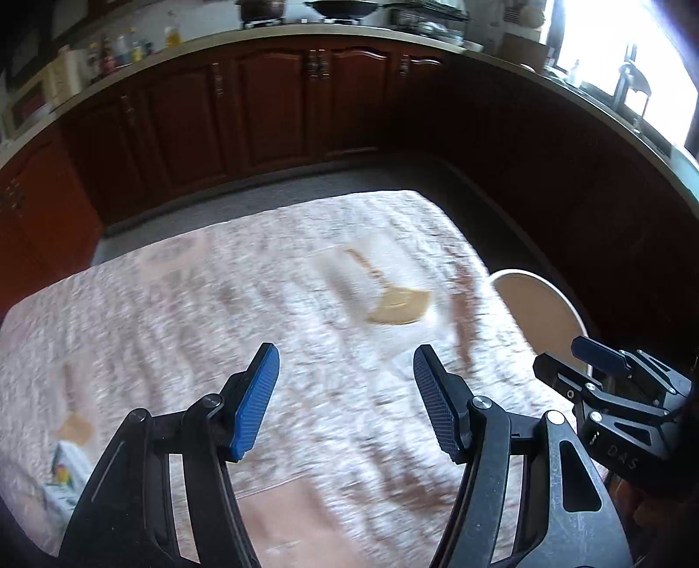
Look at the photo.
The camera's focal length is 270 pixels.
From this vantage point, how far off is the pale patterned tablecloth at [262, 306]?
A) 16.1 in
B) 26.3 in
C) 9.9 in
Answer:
C) 9.9 in
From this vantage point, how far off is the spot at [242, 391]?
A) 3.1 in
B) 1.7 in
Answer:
A) 3.1 in
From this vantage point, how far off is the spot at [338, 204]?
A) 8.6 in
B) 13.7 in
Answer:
B) 13.7 in
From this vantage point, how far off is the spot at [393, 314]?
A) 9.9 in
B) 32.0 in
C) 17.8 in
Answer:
A) 9.9 in
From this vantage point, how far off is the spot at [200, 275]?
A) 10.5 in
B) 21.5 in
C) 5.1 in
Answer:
A) 10.5 in
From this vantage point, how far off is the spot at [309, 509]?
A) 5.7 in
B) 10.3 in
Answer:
A) 5.7 in
